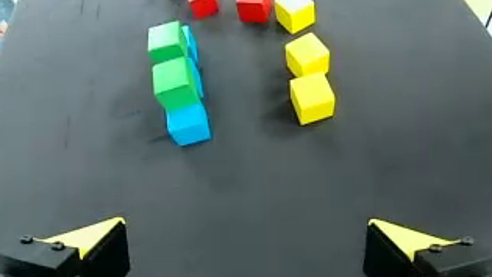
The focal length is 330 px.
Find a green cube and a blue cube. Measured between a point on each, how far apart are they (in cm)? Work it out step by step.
Green cube: at (175, 89), depth ≈ 26.0 cm
Blue cube: at (189, 121), depth ≈ 27.4 cm
Offset in the image plane ≈ 2.7 cm
Depth offset = 27.4 − 26.0 = 1.4 cm
Distance = √(offset in the image plane² + depth offset²) = √(2.7² + 1.4²) = 3.0 cm
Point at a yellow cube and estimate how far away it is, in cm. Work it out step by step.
Pixel: (314, 100)
Edge pixels: (305, 76), (320, 119)
Size in pixels = √((320 − 305)² + (119 − 76)²) = 46 px
Actual size ≈ 3.8 cm
Depth = focal length × actual size ÷ size in pixels = 330 × 3.8 ÷ 46 = 27.3 cm
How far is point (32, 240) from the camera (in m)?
0.08
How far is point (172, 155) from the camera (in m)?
0.29
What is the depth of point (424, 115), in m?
0.27
